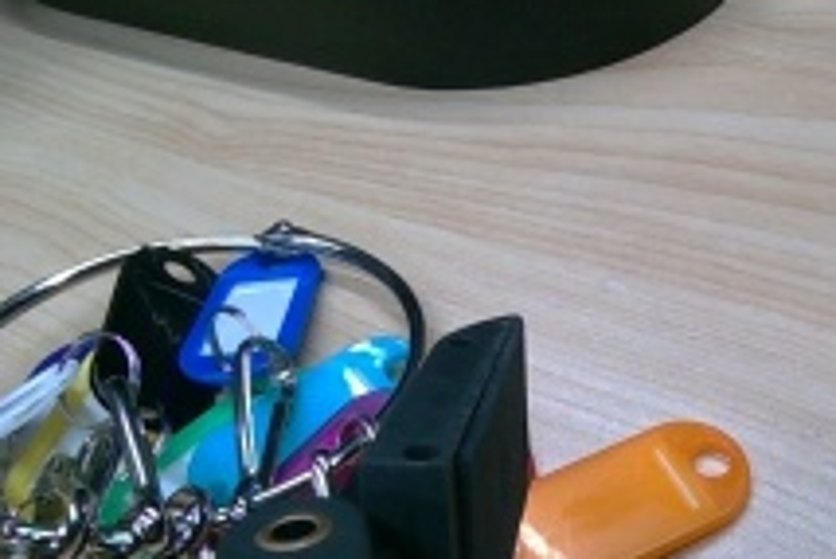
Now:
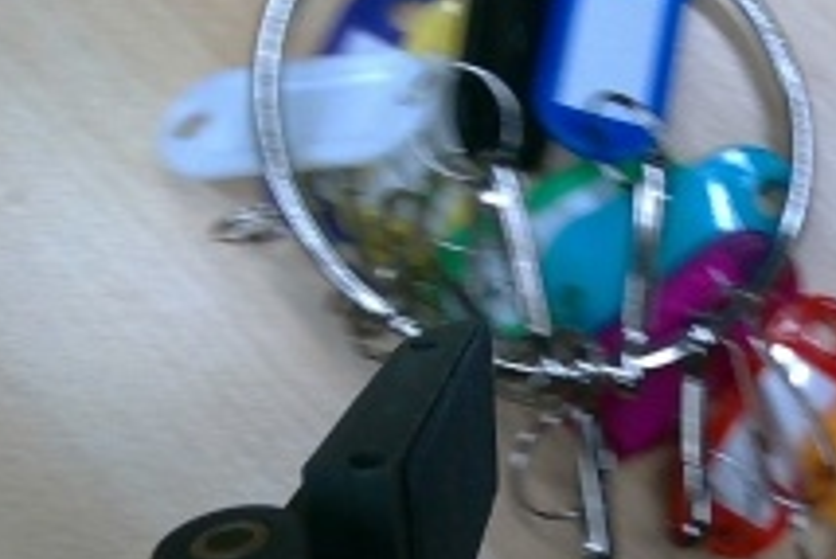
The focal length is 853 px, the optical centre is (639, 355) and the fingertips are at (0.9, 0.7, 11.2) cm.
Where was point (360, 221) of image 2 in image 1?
[10, 492]
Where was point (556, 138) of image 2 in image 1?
[194, 383]
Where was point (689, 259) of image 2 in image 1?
[325, 427]
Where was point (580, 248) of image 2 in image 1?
[217, 450]
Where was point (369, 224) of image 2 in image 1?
[18, 492]
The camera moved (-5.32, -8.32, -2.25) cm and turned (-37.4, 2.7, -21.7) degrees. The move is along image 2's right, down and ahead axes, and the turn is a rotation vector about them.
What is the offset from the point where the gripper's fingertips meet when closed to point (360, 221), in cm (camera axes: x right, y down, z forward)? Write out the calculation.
In image 1: (10, 492)
Lens distortion: small
Corrected for the turn = (10, 492) rotated by (37.4, -2.7, 21.7) degrees = (-101, -448)
Shift in y = -448 - 221 = -669 px
Pixels from centre = -448 - 355 = -803 px
Depth = (focal length · move down - pixels from centre · move ahead) / shift = (853 · (-8.32) - (-803) · (-2.25)) / (-669) = (-7096.96 - 1806.75) / (-669) = -8903.71 / (-669) = 13.3 cm
Right of the camera = (x - centre x) · depth / focal length = (360 - 639) · 13.3 / 853 = -4.4 cm
Down from the camera = (y - centre y) · depth / focal length = (221 - 355) · 13.3 / 853 = -2.1 cm
From the fingertips = (right, down, depth) - fingertips = (-4.4, -2.1, 13.3) - (0.9, 0.7, 11.2) = (-5.3, -2.8, 2.1) cm
Would the fingertips close on that exact spot? no
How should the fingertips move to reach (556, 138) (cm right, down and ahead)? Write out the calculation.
In image 1: (194, 383)
Lens distortion: small
Corrected for the turn = (194, 383) rotated by (37.4, -2.7, 21.7) degrees = (147, -518)
Shift in y = -518 - 138 = -656 px
Pixels from centre = -518 - 355 = -873 px
Depth = (focal length · move down - pixels from centre · move ahead) / shift = (853 · (-8.32) - (-873) · (-2.25)) / (-656) = (-7096.96 - 1964.25) / (-656) = -9061.21 / (-656) = 13.8 cm
Right of the camera = (x - centre x) · depth / focal length = (556 - 639) · 13.8 / 853 = -1.3 cm
Down from the camera = (y - centre y) · depth / focal length = (138 - 355) · 13.8 / 853 = -3.5 cm
From the fingertips = (right, down, depth) - fingertips = (-1.3, -3.5, 13.8) - (0.9, 0.7, 11.2) = (-2.2, -4.2, 2.6) cm
Would the fingertips close on that exact spot? no
